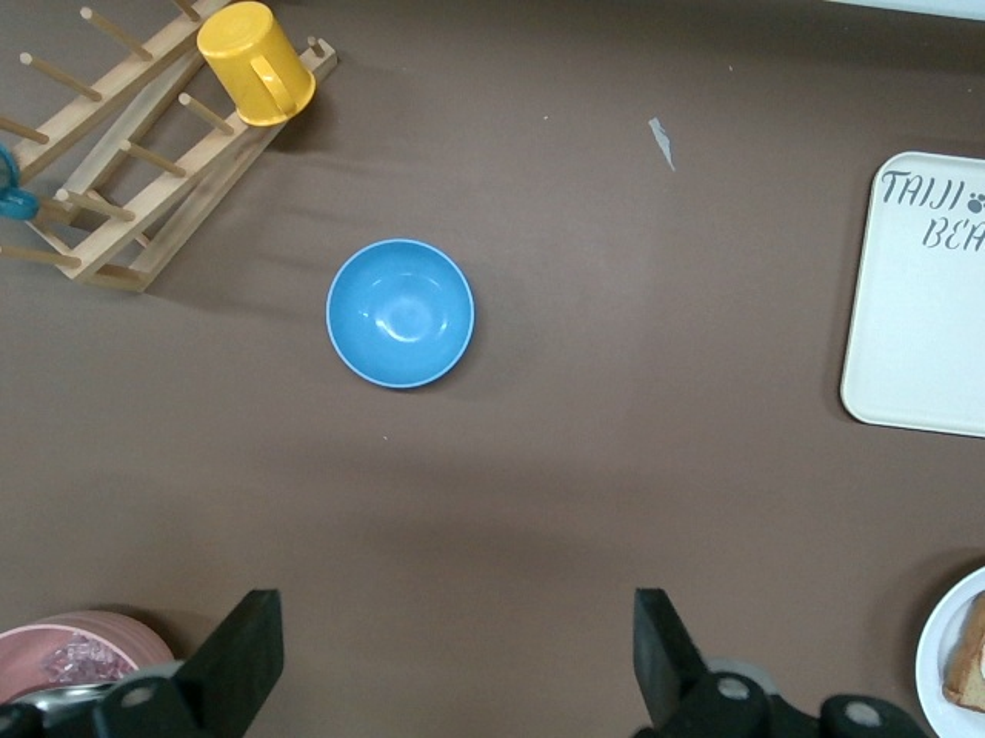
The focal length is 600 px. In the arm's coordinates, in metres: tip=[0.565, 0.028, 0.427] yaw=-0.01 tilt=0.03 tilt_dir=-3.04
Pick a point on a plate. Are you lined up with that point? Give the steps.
Plate: pixel (402, 306)
Spot straight below the gripper: (500, 399)
Offset right in the picture ~ -0.092 m
Offset up in the picture ~ 0.093 m
Picture right, in the arm's axes = (cos(yaw), sin(yaw)) = (cos(-0.01), sin(-0.01)) = (1.000, -0.010)
Picture up, in the arm's axes = (-sin(yaw), cos(yaw)) = (0.010, 1.000)
Move = offset right * picture right + offset up * picture up = -0.092 * (1.000, -0.010) + 0.093 * (0.010, 1.000) = (-0.091, 0.094) m
Goal = tip + move = (0.565, 0.028) + (-0.091, 0.094) = (0.474, 0.122) m
Length of the move = sqrt((-0.091)**2 + 0.094**2) = 0.131 m
Lined up (within 0.02 m)? 0.131 >= 0.02, so no
